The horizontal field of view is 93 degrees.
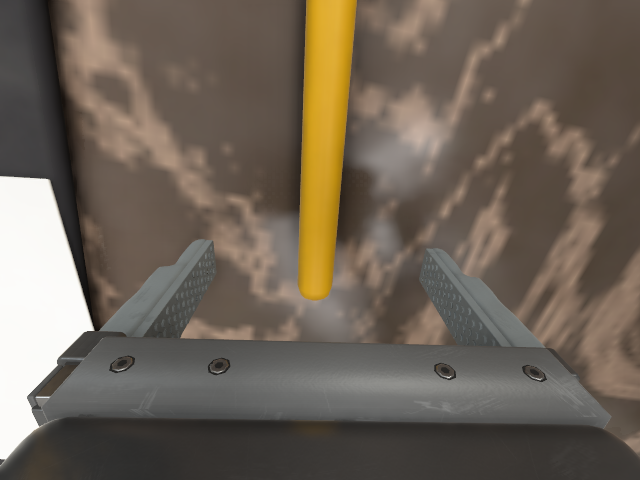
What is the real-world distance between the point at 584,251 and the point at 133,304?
23.8 cm

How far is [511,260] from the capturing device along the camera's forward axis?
186 millimetres

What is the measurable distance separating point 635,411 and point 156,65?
0.41m

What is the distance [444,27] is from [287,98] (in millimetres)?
77

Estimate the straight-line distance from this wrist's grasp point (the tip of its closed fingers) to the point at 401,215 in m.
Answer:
0.05

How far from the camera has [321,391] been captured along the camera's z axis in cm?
6.2

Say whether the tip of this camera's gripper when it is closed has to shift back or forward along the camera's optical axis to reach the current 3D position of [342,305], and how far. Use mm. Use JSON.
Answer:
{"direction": "forward", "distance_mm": 33}

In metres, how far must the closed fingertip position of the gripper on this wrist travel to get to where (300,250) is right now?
0.01

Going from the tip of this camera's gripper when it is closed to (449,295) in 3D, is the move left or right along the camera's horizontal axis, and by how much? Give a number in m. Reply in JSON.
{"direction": "right", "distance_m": 0.056}

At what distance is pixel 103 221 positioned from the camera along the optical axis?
17.0 centimetres

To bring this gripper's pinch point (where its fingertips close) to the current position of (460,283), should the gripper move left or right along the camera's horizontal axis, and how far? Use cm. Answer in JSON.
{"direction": "right", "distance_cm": 6.0}

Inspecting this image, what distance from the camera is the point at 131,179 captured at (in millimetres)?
161

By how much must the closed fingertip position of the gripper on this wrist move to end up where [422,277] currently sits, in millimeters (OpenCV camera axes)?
(55, 9, 1)

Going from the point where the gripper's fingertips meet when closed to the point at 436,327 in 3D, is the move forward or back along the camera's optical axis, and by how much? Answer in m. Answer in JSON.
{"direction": "forward", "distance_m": 0.042}

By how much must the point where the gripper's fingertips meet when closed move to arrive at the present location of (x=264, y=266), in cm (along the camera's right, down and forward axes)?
(-3.3, 0.5, 2.0)

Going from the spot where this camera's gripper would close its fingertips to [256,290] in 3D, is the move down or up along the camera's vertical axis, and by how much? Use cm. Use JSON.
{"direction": "down", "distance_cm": 2.1}

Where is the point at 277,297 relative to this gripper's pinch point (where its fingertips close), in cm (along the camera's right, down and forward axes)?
(-2.7, 2.5, 3.0)

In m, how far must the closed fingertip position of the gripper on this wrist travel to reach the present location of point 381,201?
0.05

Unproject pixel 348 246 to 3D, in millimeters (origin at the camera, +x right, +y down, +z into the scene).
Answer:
(17, 4, 180)

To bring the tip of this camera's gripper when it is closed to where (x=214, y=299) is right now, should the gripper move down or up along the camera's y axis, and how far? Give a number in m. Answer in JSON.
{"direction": "down", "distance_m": 0.027}
